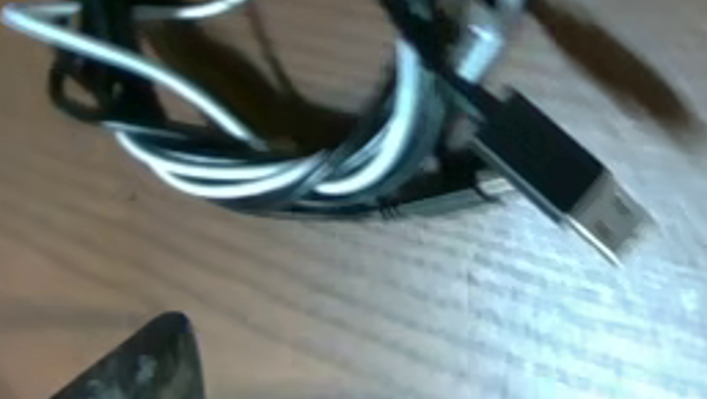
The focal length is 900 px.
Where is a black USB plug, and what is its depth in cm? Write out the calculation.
Pixel: (551, 166)
Opposite edges: (536, 206), (584, 149)
Span in pixels = sqrt((584 - 536)^2 + (206 - 149)^2) = 75 px
Physical span ≈ 1.6 cm
Distance = focal length * physical span / span in pixels = 900 * 1.6 / 75 = 19.2 cm
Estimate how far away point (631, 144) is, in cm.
20.1
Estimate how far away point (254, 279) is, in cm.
25.3
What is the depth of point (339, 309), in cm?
24.3
